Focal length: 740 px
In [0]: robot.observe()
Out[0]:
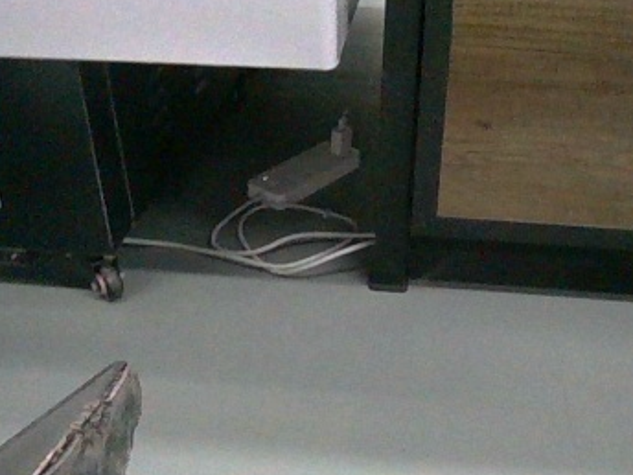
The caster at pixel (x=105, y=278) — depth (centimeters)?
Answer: The caster at pixel (x=105, y=278) sits about 98.2 centimetres away.
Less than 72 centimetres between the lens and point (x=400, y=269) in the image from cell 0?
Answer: No.
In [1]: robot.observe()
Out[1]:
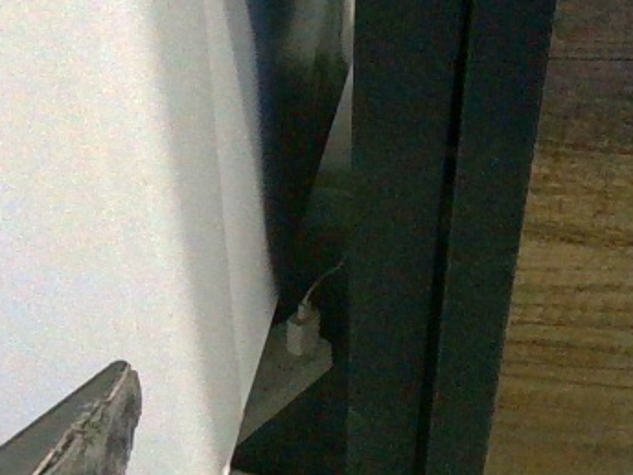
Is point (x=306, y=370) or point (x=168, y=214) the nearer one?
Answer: Point (x=168, y=214), I think.
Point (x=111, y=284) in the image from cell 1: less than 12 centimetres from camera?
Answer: No.
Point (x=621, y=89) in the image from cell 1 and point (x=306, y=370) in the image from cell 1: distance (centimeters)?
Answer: It's about 44.4 centimetres.
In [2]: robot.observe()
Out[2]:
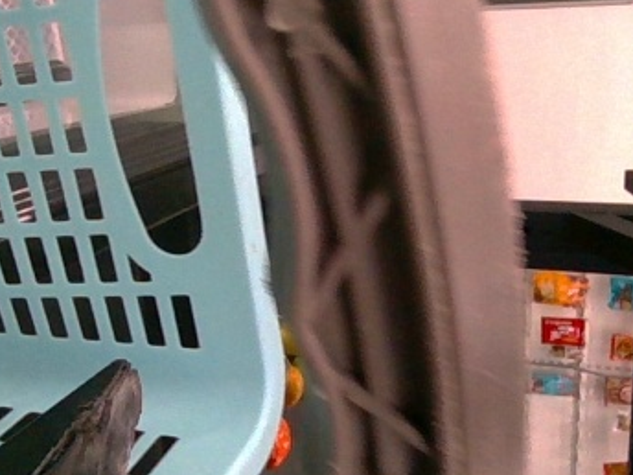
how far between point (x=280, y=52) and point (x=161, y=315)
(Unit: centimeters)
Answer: Somewhere around 24.3 centimetres.
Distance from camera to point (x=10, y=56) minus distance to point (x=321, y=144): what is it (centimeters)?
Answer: It's 20.4 centimetres farther away.
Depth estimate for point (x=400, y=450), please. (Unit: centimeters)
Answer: Around 8.2 centimetres.
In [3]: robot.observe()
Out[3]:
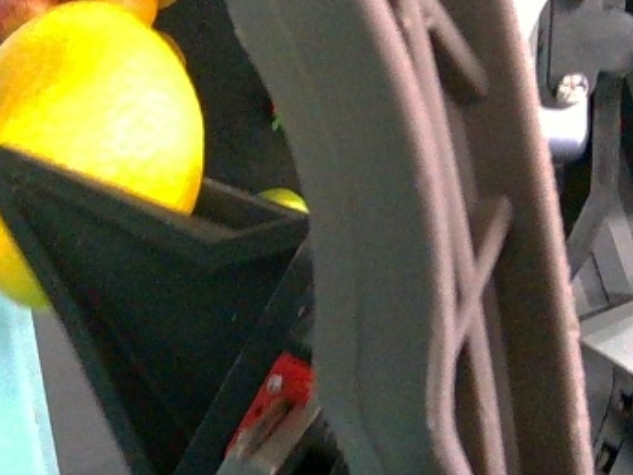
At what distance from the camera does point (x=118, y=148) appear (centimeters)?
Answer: About 15.0 centimetres from the camera.
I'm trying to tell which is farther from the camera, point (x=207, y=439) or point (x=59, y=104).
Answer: Point (x=59, y=104) is further away.
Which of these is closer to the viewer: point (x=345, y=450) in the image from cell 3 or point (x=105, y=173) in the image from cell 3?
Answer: Point (x=345, y=450) in the image from cell 3 is nearer the lens.
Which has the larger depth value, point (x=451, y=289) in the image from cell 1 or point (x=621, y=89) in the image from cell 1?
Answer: Point (x=451, y=289) in the image from cell 1, I'd say.
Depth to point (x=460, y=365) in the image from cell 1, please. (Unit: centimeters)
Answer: Maybe 36.5 centimetres.
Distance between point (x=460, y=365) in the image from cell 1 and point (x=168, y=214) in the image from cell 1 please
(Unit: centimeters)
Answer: About 17.1 centimetres.
